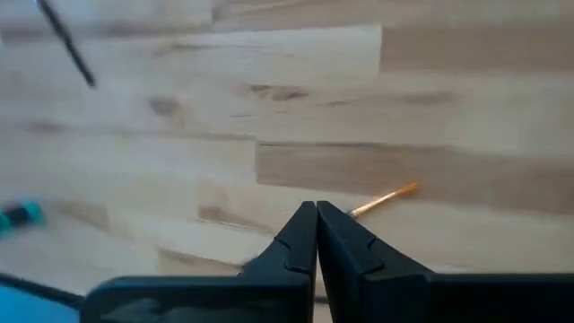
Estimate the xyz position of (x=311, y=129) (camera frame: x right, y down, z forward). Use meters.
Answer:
(0.017, -0.027, 0.251)

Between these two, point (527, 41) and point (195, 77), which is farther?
point (195, 77)

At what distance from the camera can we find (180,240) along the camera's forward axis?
0.319m

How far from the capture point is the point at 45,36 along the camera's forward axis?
0.330 meters

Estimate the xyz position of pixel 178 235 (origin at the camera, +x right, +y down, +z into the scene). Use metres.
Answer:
(-0.125, 0.082, 0.319)

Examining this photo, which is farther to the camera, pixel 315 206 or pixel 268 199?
pixel 268 199

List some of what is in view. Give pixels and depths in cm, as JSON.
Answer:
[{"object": "orange-tipped brush", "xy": [382, 199], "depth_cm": 24.1}]

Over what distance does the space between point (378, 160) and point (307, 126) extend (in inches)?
2.59

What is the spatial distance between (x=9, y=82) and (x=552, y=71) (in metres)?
0.560

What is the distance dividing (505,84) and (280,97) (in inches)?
6.65

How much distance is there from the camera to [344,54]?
0.232 meters

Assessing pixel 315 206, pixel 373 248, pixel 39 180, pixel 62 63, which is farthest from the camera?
pixel 39 180

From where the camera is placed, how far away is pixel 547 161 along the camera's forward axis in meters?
0.201

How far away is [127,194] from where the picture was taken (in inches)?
13.08

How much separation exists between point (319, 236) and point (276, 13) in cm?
21.6

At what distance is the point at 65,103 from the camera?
1.110 feet

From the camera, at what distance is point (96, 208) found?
35.3 centimetres

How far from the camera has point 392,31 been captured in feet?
0.715
